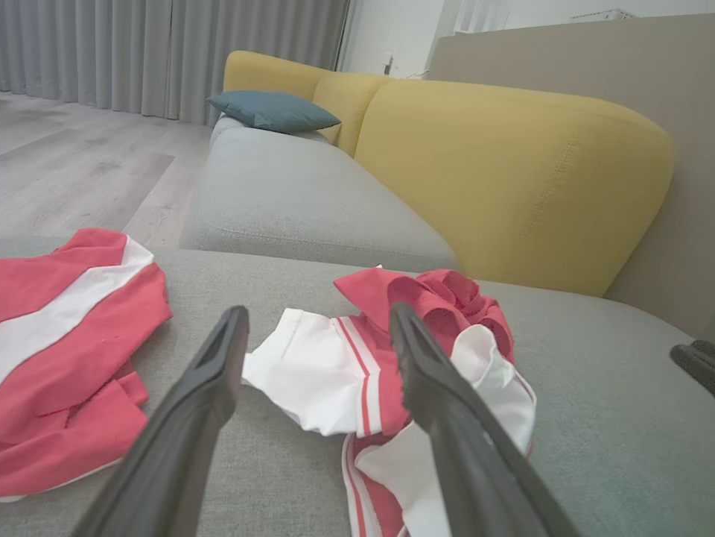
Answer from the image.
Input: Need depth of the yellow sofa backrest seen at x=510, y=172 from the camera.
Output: Approx. 0.756 metres.
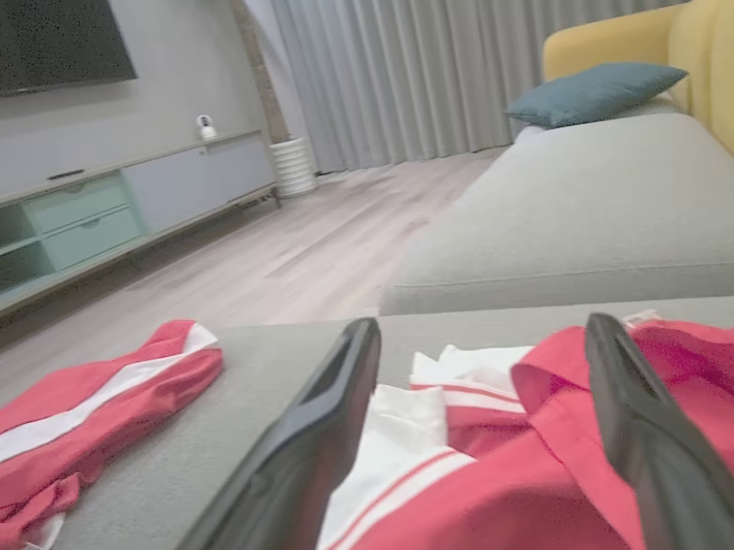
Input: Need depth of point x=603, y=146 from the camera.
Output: Approx. 1.049 metres.
